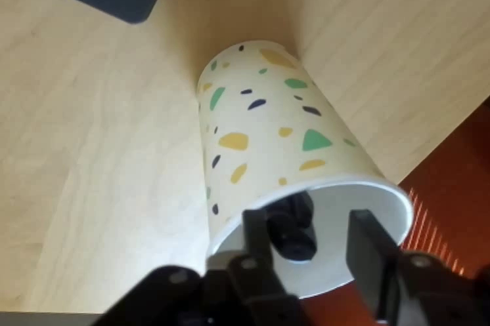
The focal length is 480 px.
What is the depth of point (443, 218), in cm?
101.4
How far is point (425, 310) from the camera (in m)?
0.10
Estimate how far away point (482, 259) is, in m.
0.94
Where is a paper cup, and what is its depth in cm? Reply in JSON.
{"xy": [282, 149], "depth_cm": 18.2}
